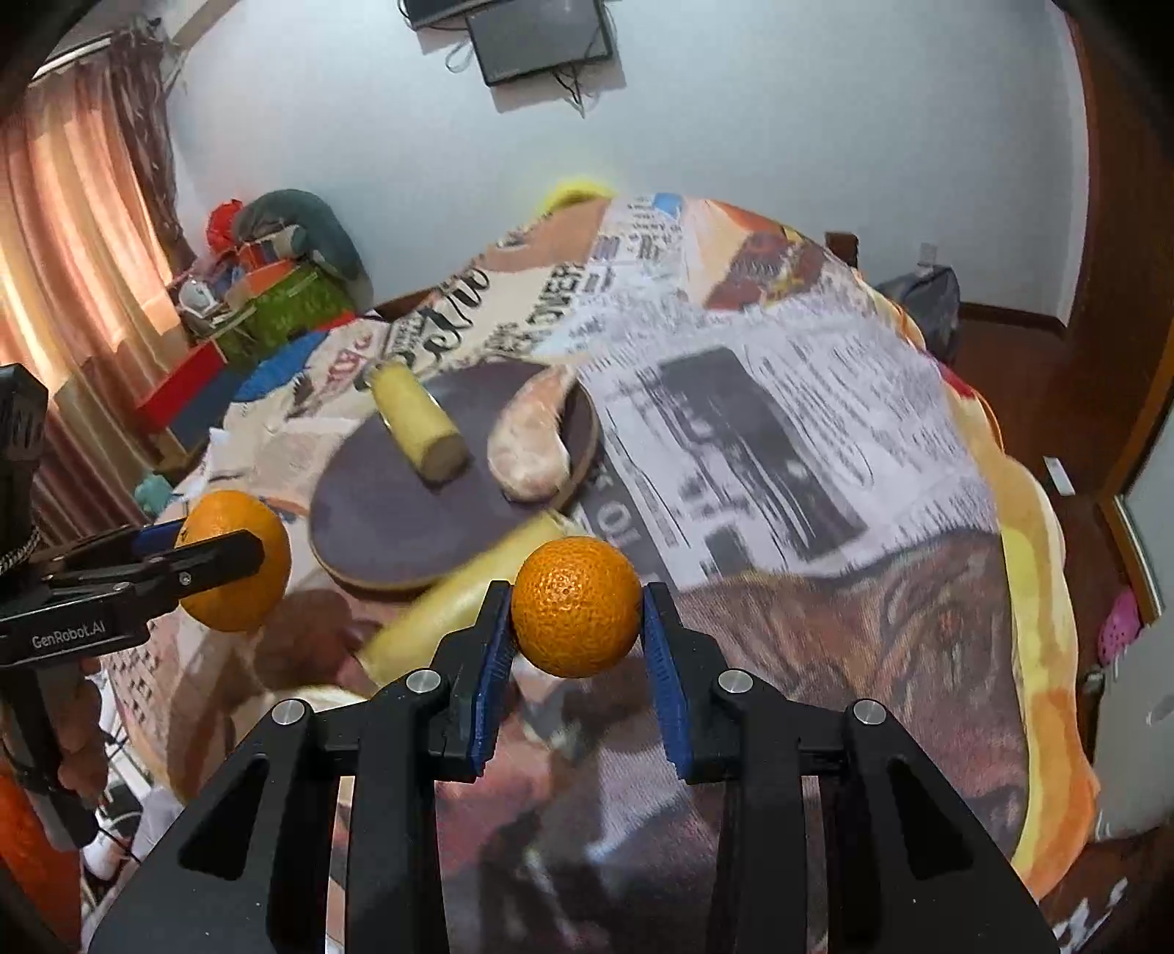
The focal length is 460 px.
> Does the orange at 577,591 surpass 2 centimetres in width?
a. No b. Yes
b
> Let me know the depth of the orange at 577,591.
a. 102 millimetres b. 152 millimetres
a
